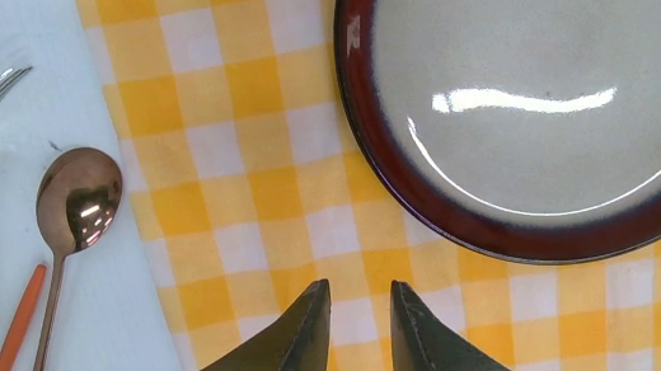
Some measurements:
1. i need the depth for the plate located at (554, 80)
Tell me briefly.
Looks like 22.7 cm.
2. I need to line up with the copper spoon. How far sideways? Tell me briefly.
14.3 cm left or so.
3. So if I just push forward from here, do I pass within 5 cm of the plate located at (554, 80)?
no
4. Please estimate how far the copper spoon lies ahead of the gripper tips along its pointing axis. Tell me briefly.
9.9 cm from the fingertips.
